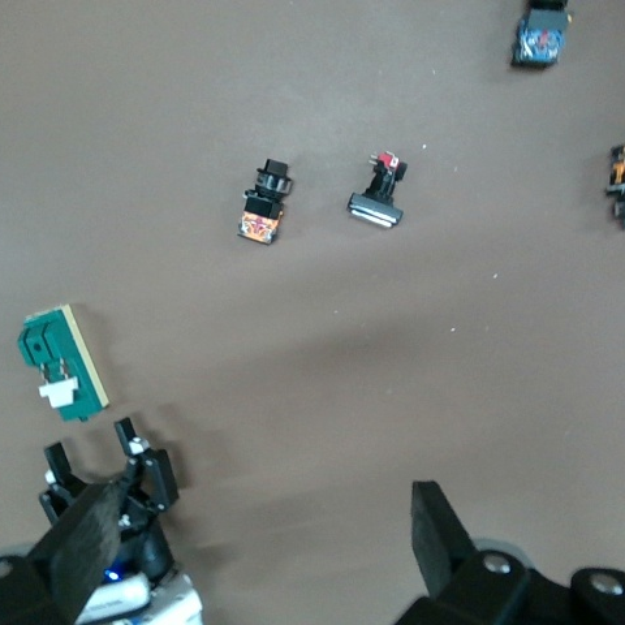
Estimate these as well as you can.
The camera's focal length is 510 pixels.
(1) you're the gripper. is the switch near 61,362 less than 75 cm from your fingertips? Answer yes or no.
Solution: Yes.
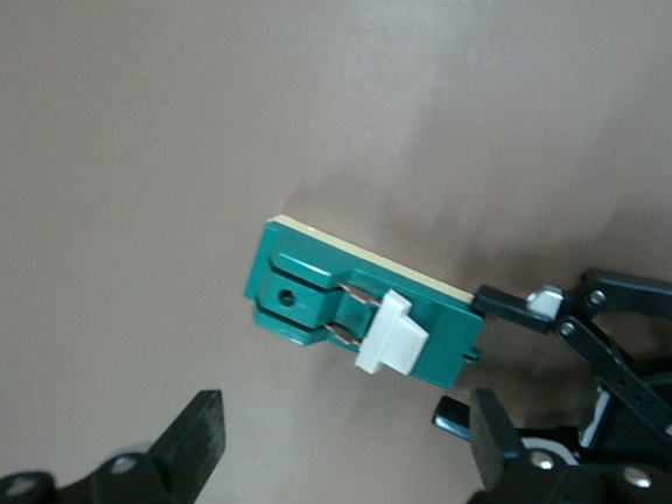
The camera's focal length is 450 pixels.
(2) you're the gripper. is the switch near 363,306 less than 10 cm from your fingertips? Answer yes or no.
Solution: Yes.
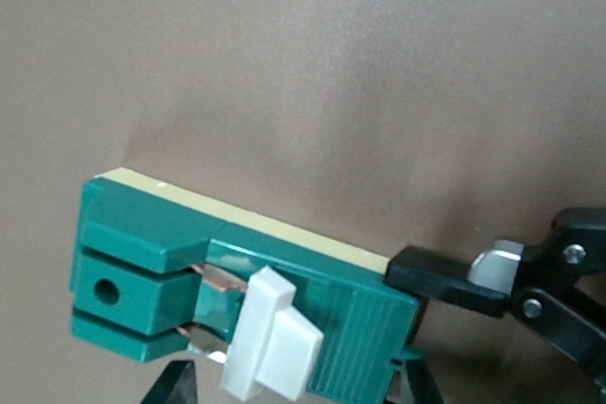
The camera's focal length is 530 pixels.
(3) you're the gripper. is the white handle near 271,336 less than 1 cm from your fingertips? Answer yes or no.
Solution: No.
